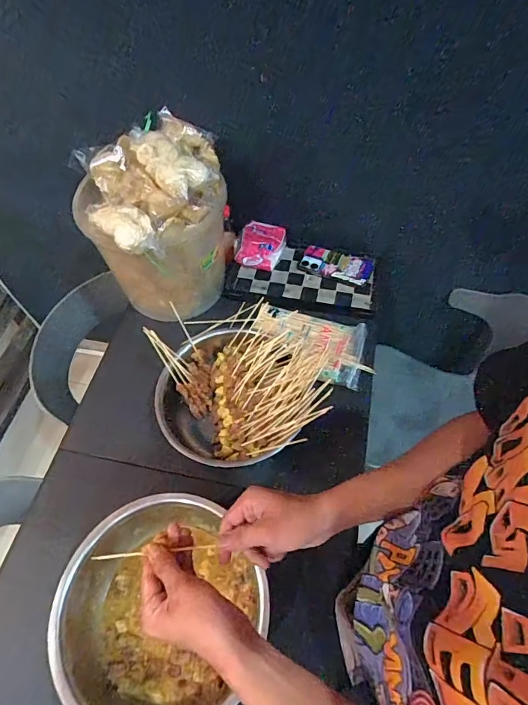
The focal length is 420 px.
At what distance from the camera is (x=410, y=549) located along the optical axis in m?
0.388

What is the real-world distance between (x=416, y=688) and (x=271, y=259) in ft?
2.732

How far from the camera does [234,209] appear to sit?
0.981 metres

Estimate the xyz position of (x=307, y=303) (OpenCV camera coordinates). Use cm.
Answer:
(9.8, -11.2, 95.1)

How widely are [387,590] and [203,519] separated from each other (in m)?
0.413

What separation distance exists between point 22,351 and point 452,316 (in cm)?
151.6

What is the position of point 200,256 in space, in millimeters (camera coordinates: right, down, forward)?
(-130, -195, 845)

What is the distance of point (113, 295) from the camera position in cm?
111.0

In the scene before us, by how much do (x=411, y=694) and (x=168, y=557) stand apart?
0.233m

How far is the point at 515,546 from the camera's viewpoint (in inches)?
10.43

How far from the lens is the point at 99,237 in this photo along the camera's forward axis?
29.40 inches

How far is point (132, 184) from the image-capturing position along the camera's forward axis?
757 mm

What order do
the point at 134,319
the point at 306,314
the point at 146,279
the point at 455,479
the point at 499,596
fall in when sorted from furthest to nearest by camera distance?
the point at 134,319
the point at 306,314
the point at 146,279
the point at 455,479
the point at 499,596

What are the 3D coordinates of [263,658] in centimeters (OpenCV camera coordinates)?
(0.0, 27.1, 36.8)

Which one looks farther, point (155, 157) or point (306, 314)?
point (306, 314)

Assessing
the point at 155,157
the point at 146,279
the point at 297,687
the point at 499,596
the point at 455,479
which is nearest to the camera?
the point at 499,596

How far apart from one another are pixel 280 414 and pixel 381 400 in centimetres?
50.0

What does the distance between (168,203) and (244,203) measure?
0.912 feet

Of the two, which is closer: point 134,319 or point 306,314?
point 306,314

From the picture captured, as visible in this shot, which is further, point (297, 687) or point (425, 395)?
point (425, 395)

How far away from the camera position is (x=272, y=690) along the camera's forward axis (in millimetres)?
351

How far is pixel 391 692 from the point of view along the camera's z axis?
343 millimetres

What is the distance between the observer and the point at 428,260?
1.002 meters
